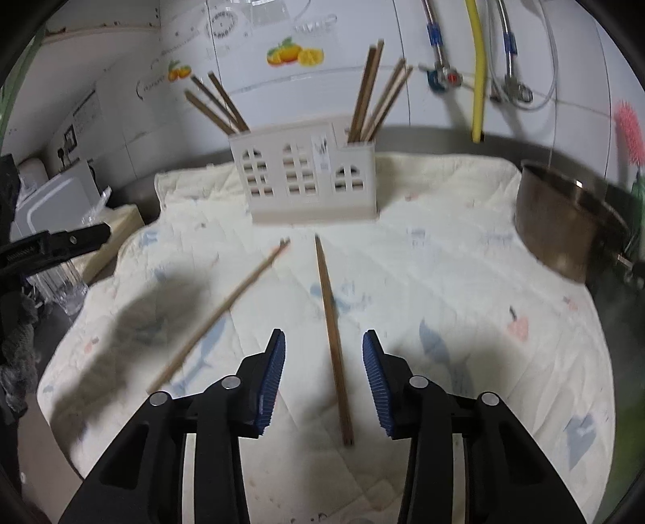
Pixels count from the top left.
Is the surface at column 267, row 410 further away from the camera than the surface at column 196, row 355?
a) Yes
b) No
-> b) No
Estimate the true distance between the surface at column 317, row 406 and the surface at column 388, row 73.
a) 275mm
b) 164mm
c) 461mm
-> c) 461mm
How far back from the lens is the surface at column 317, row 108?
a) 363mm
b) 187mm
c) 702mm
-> a) 363mm
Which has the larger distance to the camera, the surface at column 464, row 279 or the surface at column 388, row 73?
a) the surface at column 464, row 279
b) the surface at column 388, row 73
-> b) the surface at column 388, row 73
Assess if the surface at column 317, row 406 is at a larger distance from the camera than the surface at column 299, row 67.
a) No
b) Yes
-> a) No
